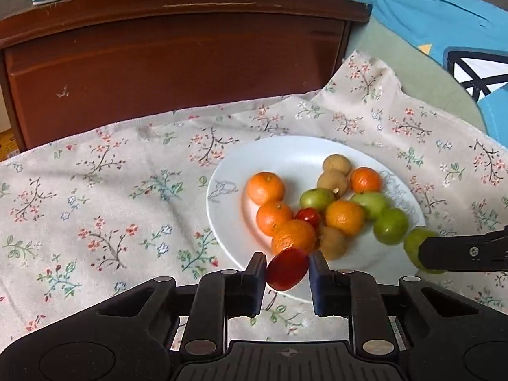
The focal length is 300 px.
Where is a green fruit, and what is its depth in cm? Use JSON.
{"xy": [374, 203], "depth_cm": 26.1}
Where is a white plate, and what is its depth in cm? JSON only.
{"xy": [295, 159], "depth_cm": 32.2}
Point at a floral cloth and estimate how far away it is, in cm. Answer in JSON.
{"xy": [73, 221], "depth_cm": 21.3}
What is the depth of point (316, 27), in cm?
36.5
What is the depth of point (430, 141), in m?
0.352
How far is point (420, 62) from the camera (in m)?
0.334
